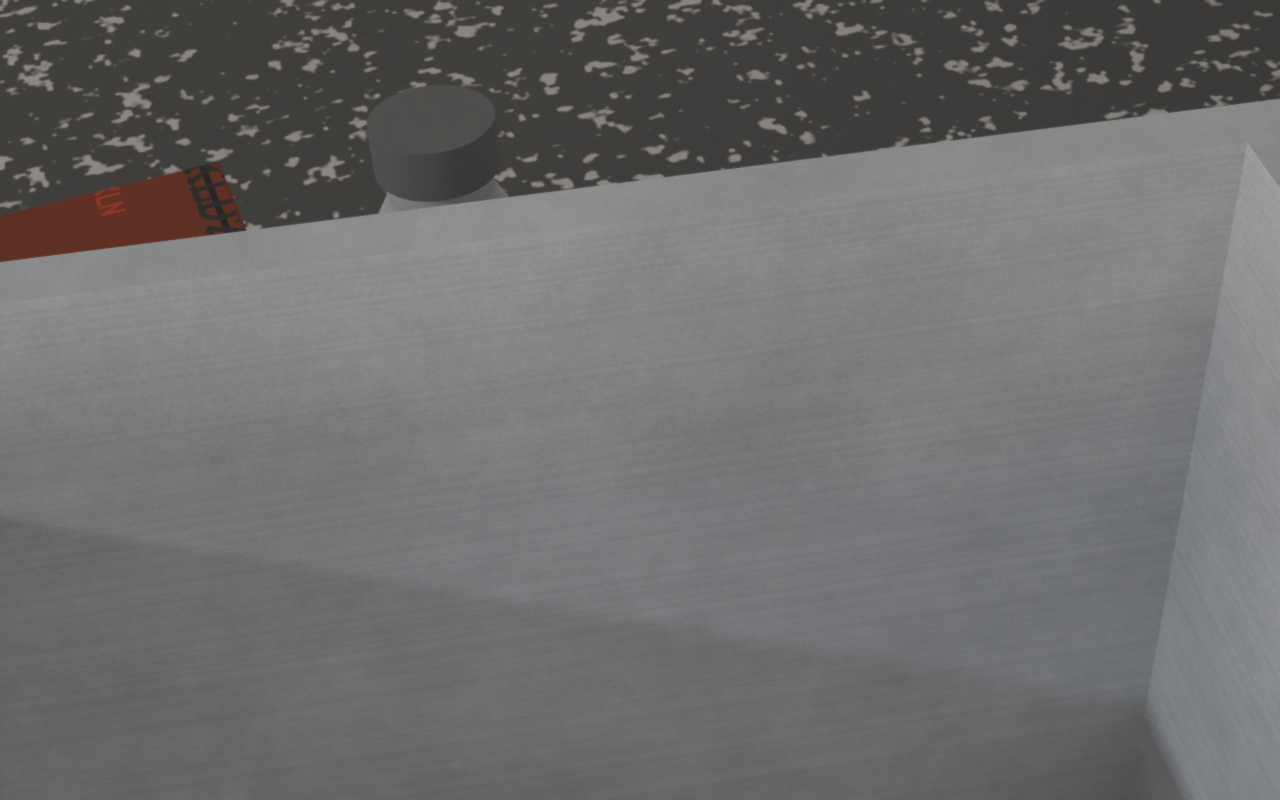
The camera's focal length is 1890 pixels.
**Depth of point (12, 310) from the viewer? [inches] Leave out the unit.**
14.0

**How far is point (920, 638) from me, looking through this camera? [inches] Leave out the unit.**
17.8

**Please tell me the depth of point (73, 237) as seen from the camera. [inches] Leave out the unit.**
19.1

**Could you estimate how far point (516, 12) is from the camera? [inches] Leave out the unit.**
34.5

